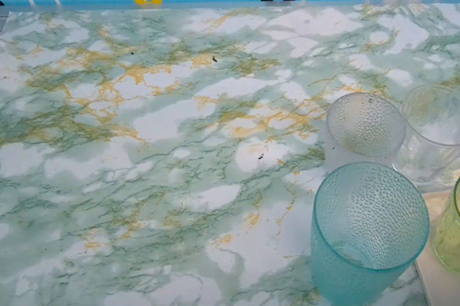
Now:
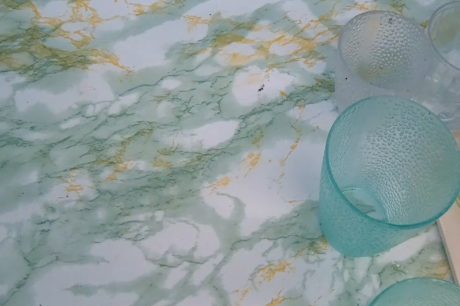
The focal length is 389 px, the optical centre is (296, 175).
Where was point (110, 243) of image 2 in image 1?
[122, 294]
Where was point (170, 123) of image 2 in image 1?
[180, 187]
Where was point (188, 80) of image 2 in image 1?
[197, 150]
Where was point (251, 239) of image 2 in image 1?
[250, 291]
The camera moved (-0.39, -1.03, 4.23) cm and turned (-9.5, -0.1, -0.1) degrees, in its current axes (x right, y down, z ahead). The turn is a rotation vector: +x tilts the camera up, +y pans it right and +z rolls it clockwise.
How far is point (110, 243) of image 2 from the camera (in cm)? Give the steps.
Match in image 1: (122, 294)
Lens distortion: small, but non-square pixels can throw off triangulation
Depth ≈ 30.5 cm
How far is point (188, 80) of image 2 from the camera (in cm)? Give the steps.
Match in image 1: (197, 150)
Lens distortion: small, but non-square pixels can throw off triangulation
Depth ≈ 37.0 cm
